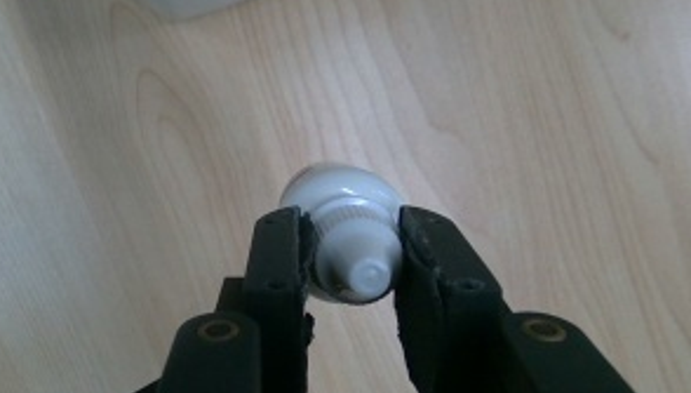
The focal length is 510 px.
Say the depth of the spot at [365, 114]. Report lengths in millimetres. 243 mm
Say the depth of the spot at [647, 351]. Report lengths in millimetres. 289 mm
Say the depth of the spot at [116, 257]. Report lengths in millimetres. 227 mm
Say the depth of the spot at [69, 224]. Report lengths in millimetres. 222 mm
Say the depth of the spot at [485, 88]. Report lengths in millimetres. 253 mm
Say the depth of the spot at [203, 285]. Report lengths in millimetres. 236 mm
